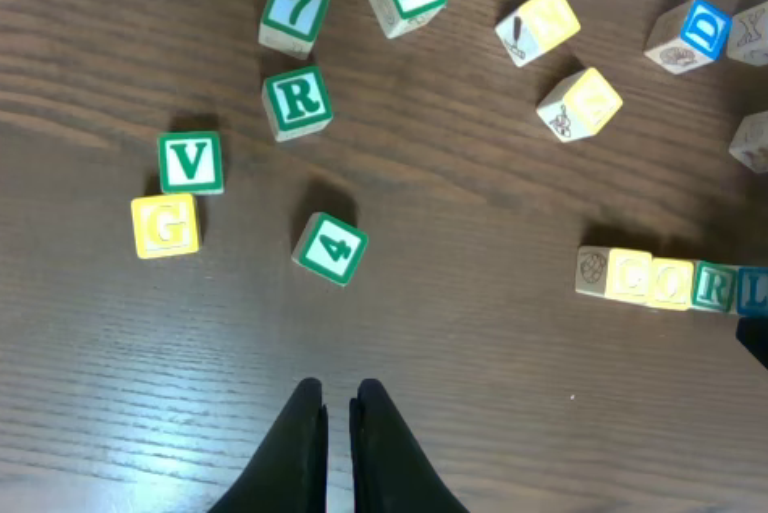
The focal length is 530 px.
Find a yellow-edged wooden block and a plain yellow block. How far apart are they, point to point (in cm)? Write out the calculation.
Yellow-edged wooden block: pixel (671, 275), depth: about 31.7 cm
Plain yellow block: pixel (164, 212), depth: about 26.3 cm
Gap in the image plane: about 29.3 cm
Depth gap = 31.7 - 26.3 = 5.4 cm
Total distance = sqrt(gap in the image plane^2 + depth gap^2) = sqrt(29.3^2 + 5.4^2) = 29.8 cm
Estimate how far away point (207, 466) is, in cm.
29.6
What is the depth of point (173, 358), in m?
0.293
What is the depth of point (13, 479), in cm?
27.7
